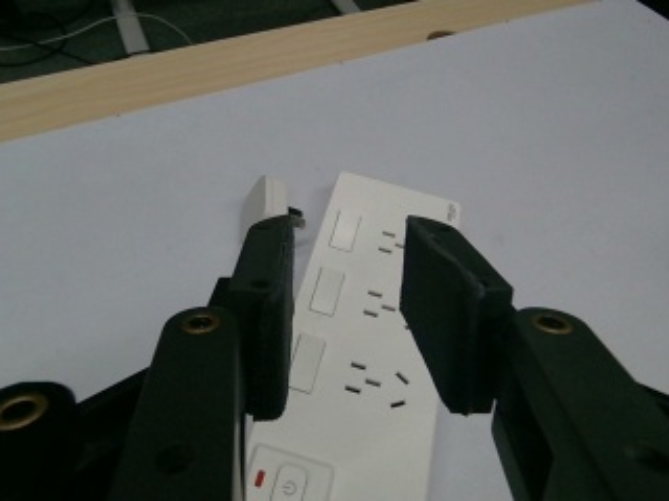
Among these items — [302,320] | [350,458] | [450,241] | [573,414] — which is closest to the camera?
[573,414]

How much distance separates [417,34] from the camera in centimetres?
48.1

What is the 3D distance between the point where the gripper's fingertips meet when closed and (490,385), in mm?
43

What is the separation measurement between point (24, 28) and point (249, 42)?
52.26 inches

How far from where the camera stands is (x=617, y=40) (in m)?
0.491

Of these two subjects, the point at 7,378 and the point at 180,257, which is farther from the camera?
the point at 180,257

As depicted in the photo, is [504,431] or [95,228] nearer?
[504,431]

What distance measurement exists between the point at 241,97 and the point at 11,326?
23.5 centimetres

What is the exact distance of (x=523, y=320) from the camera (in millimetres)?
76

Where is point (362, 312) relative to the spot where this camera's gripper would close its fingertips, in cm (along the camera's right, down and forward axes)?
(1.0, 3.2, 14.0)

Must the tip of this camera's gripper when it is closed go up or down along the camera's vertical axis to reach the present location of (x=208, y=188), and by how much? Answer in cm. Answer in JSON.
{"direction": "up", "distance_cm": 4.5}

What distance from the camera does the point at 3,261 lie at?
0.265 metres

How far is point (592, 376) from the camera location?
6.3 cm

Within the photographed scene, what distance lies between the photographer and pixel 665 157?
0.395 metres

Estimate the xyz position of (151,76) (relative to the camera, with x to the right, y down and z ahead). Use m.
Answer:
(-0.161, -0.154, 0.393)

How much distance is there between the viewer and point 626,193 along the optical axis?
0.365 meters

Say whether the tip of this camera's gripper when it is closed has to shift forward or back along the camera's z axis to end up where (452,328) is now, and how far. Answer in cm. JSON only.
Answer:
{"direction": "back", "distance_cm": 2.7}

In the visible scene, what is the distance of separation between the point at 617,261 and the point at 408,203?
15.9cm

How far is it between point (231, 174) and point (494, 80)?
10.45 inches

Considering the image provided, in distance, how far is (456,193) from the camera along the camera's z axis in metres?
0.343

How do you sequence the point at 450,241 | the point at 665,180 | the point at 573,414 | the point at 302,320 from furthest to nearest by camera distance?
the point at 665,180 > the point at 302,320 > the point at 450,241 > the point at 573,414

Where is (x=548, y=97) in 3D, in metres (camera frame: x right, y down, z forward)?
(0.196, -0.141, 0.421)

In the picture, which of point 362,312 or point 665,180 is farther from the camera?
point 665,180

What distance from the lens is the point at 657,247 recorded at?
1.109 feet

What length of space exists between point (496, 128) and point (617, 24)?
10.29 inches

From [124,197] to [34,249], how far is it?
2.49 inches

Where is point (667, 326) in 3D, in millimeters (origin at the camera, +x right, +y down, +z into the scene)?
(217, 50, 301)
